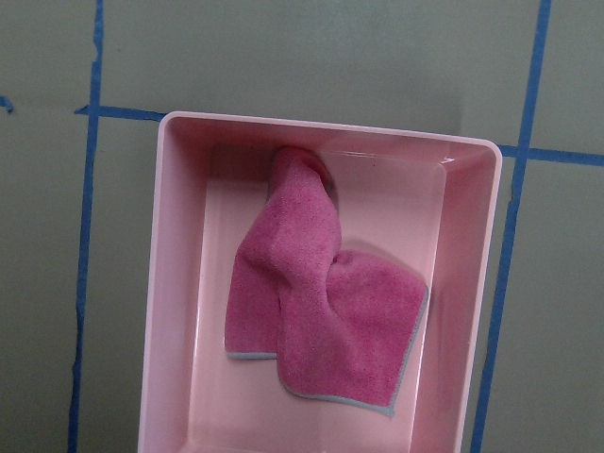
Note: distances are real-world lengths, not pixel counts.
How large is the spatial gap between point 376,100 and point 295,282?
0.186 metres

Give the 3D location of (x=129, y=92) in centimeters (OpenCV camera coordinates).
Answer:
(-16.7, -12.8, 41.9)

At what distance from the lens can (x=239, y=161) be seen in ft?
1.374

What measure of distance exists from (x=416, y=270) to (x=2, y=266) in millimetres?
415

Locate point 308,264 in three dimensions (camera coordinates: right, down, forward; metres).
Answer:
(0.004, 0.034, 0.373)

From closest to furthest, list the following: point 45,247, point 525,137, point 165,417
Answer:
point 165,417, point 525,137, point 45,247

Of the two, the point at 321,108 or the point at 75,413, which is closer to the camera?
the point at 321,108

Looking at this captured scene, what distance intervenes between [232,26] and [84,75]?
0.494 ft

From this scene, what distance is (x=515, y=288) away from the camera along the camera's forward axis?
42.0 cm

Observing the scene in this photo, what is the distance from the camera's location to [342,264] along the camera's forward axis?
391 millimetres

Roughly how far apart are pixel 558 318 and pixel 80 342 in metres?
0.474

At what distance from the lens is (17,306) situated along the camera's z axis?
17.47 inches

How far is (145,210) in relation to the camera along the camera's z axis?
42.8 cm

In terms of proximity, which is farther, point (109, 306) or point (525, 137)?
point (109, 306)

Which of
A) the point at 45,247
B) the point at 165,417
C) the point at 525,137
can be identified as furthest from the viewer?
the point at 45,247

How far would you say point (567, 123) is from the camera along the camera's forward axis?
15.91 inches

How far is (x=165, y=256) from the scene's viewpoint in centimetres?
34.7

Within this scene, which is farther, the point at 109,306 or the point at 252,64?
the point at 109,306

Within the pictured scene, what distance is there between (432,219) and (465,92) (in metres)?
0.122

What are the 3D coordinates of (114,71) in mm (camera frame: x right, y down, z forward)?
(-181, -148, 418)

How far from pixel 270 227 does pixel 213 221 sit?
69mm

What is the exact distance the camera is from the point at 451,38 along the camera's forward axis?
1.319ft

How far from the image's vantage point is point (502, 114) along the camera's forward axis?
1.332 feet
